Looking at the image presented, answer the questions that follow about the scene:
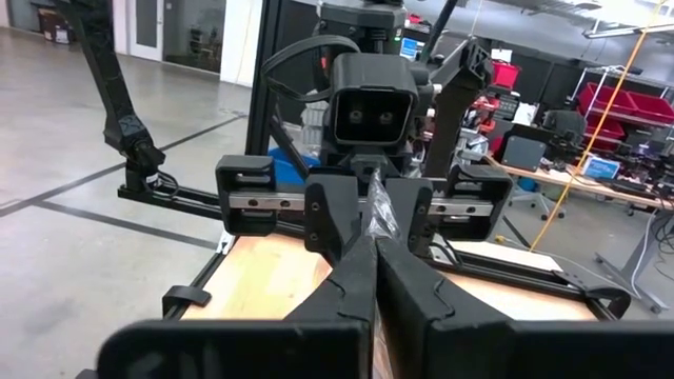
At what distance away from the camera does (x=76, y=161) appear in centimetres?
248.8

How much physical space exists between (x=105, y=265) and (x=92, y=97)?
3.299 metres

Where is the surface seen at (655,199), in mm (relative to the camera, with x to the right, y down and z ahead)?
(1946, 48, 2078)

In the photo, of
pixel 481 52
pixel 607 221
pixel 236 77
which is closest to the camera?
pixel 481 52

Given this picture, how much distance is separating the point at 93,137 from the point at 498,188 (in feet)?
11.766

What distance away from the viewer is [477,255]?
2.481 ft

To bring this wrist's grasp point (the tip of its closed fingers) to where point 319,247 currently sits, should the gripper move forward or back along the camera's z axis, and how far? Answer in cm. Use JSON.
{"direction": "forward", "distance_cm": 10.0}

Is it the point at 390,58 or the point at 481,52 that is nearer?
the point at 390,58

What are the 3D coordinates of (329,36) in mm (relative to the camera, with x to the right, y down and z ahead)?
(-7, -107, 234)

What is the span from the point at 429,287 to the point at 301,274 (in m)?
0.548

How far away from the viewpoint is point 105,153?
107.21 inches

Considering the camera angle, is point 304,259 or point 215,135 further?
point 215,135

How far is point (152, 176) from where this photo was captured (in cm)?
70.0

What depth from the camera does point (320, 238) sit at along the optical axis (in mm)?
205

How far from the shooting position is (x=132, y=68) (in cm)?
527.3

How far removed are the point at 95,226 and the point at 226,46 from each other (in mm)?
3569

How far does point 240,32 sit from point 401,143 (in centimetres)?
500.8

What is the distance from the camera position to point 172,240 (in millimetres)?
1911

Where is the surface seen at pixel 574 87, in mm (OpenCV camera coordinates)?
(2759, -1214, 3959)

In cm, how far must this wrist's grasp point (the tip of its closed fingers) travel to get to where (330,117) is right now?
11.5

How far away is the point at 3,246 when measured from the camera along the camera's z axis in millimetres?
1582

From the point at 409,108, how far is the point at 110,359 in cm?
18.8

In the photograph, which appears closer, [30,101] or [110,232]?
[110,232]

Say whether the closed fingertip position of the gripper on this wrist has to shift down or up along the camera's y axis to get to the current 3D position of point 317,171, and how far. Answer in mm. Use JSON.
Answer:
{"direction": "up", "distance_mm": 31}

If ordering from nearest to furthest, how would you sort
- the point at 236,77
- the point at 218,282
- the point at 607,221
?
the point at 218,282 < the point at 607,221 < the point at 236,77

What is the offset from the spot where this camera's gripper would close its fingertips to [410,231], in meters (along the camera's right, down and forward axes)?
(0.033, 0.005, 0.097)

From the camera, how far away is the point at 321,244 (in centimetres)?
20.7
